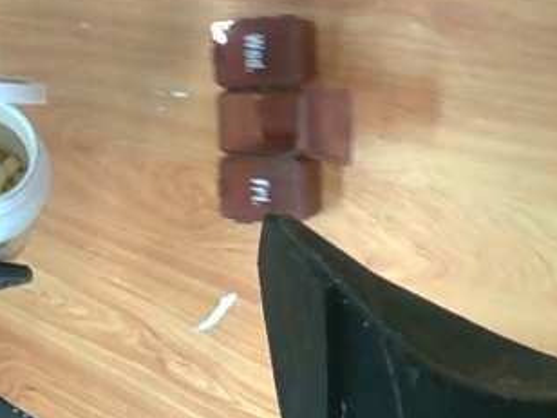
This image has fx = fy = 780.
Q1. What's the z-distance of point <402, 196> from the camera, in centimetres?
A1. 33 centimeters

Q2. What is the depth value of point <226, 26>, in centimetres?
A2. 32 centimeters

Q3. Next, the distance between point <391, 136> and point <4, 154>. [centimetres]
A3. 16 centimeters

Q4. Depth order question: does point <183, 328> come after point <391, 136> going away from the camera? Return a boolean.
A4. True

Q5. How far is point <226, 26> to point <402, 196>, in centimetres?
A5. 10 centimeters

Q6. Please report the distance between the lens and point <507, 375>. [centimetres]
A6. 7 centimeters

